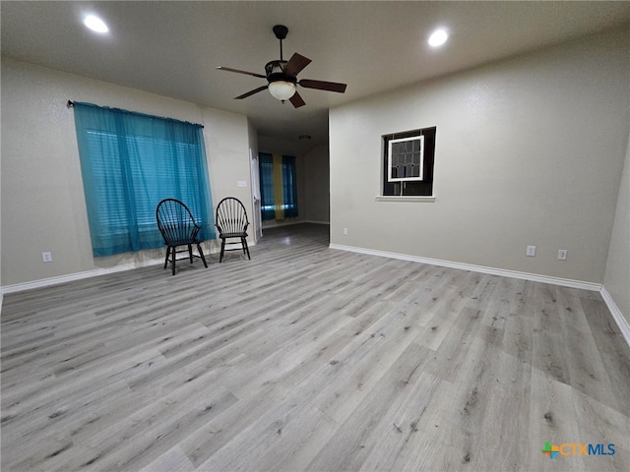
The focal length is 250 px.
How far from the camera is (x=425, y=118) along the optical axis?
3490 millimetres

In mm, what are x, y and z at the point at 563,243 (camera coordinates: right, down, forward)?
(2712, 81, 2752)

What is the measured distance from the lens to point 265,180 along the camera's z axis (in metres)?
7.54

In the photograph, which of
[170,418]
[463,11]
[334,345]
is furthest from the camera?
[463,11]

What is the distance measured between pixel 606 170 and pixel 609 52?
1.09 metres

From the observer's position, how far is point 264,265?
3697 millimetres

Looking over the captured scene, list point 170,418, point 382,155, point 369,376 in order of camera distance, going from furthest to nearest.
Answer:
point 382,155 → point 369,376 → point 170,418

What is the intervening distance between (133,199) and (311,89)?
117 inches

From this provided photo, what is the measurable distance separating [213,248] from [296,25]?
355 centimetres

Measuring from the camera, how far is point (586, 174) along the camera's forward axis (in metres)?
2.57

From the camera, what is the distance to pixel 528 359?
1594mm

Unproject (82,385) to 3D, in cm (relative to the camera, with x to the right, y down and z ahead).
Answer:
(-132, 85, 143)

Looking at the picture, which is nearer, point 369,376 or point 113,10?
point 369,376

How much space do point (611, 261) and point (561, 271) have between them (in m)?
0.44

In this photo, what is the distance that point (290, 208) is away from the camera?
8.34 meters

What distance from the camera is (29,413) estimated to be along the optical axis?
4.09 feet

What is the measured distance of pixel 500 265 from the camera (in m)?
3.14

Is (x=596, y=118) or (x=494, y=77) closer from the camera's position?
(x=596, y=118)

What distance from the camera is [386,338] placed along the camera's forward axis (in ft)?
6.01

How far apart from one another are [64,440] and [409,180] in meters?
4.05

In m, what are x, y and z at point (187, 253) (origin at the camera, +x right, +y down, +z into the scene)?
(-2.16, 0.29, 4.27)

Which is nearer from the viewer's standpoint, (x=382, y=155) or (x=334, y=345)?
(x=334, y=345)

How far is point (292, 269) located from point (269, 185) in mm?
4771
